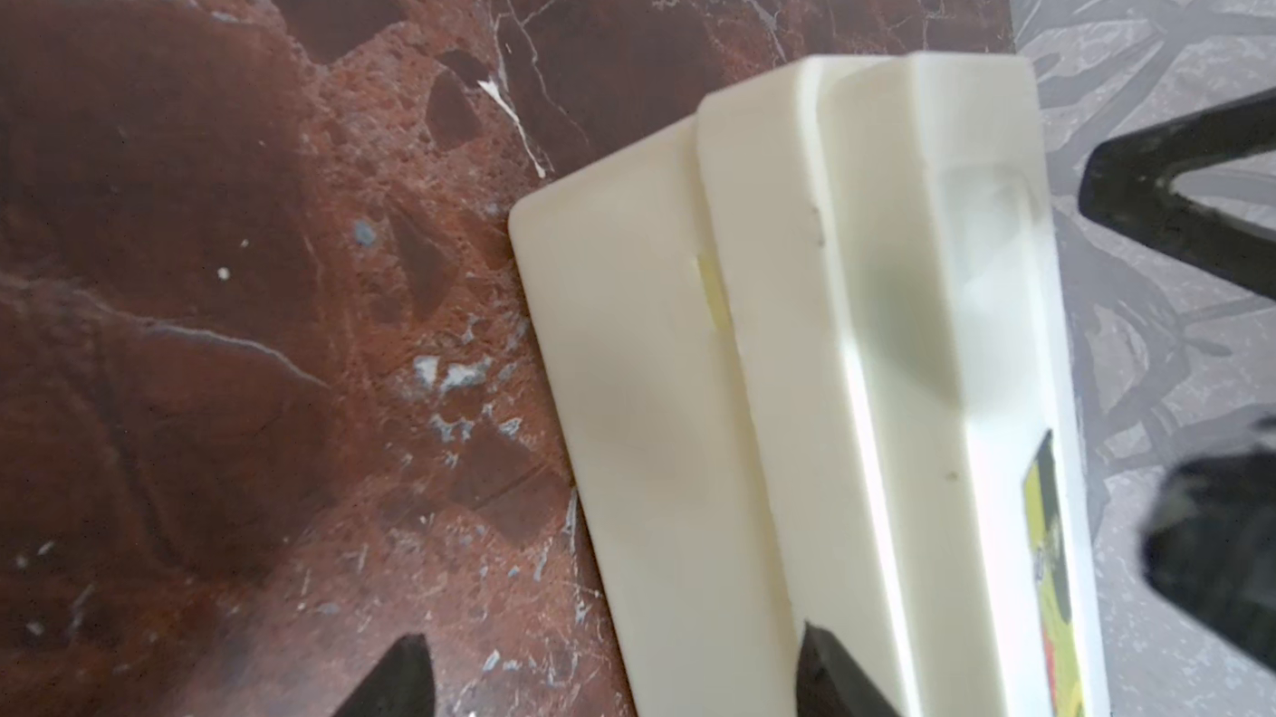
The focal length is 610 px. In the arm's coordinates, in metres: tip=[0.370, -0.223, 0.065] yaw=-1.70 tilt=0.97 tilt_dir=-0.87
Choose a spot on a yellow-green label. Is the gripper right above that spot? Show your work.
Yellow-green label: at (1042, 476)
Where the gripper would land: (442, 601)
Offset right in the picture ~ 0.069 m
Offset up in the picture ~ 0.025 m
Picture right, in the arm's axes = (cos(yaw), sin(yaw)) = (cos(-1.70), sin(-1.70)) = (-0.129, -0.992)
Picture up, in the arm's axes = (-sin(yaw), cos(yaw)) = (0.992, -0.129)
Move = offset right * picture right + offset up * picture up = 0.069 * (-0.129, -0.992) + 0.025 * (0.992, -0.129) = (0.016, -0.072) m
Target = tip + move = (0.370, -0.223) + (0.016, -0.072) = (0.386, -0.295) m
Length of the move = sqrt(0.016**2 + (-0.072)**2) = 0.074 m
Lined up (within 0.02 m)? 0.074 >= 0.02, so no
